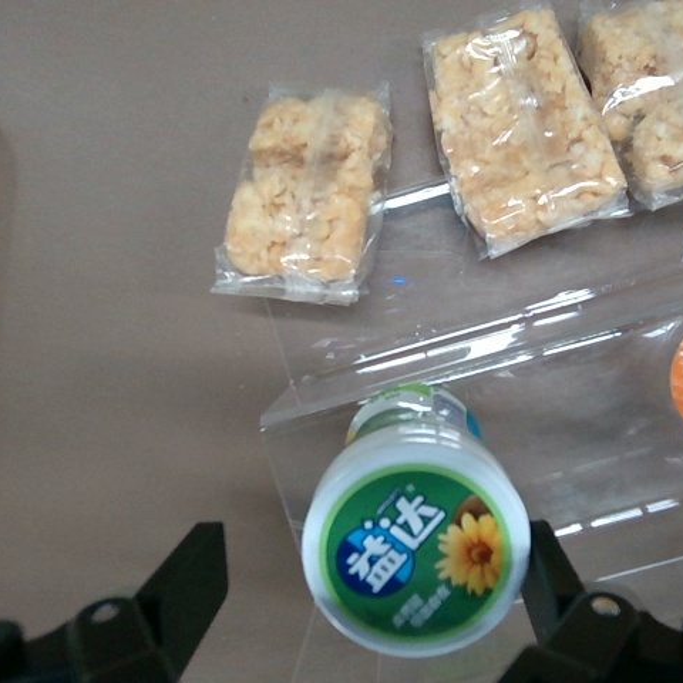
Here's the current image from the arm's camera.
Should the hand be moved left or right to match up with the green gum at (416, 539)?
right
